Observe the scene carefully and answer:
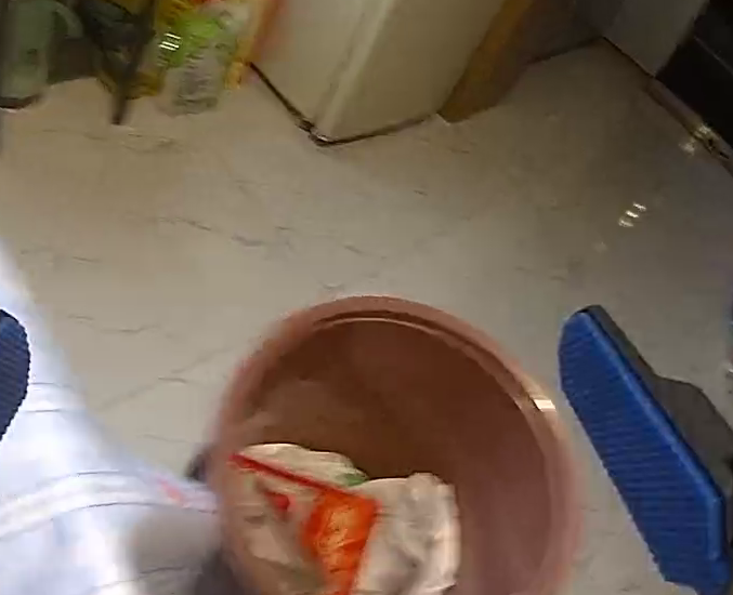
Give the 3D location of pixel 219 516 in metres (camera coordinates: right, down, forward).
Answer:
(-0.075, 0.121, 0.341)

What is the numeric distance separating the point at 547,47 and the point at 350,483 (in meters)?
2.350

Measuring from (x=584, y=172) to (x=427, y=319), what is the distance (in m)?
1.832

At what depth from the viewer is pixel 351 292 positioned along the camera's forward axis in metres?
1.411

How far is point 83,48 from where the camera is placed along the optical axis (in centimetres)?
137.8

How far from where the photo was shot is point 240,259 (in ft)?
4.385

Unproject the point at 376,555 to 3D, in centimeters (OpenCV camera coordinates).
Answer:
(1.2, 21.0, 51.0)

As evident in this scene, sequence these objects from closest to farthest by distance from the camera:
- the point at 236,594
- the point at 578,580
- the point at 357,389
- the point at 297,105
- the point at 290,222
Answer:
the point at 236,594, the point at 357,389, the point at 578,580, the point at 290,222, the point at 297,105

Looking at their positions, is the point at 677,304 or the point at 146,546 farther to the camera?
the point at 677,304

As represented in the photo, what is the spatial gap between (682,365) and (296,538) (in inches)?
61.89

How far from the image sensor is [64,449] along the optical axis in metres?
0.260

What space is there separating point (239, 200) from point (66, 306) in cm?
47.6

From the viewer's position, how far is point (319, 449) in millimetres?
574

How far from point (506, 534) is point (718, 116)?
2.824 metres

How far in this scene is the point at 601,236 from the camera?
6.389 ft

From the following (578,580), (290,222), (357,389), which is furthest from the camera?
(290,222)

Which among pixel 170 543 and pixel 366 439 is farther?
pixel 366 439

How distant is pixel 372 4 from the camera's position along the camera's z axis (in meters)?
1.345

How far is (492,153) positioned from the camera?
194.9 cm

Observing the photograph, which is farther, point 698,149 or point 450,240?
point 698,149

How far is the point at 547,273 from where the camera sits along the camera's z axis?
1.736m

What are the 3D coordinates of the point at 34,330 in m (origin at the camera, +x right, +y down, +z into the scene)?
(-0.162, 0.023, 0.303)

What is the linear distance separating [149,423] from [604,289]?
1278 mm
